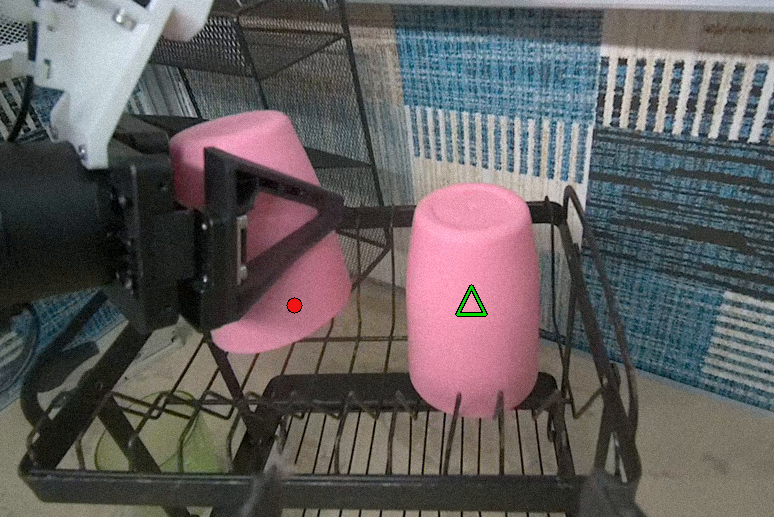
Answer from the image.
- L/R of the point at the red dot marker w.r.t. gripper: left
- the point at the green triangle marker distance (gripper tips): 13.9 cm
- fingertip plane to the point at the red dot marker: 14.2 cm
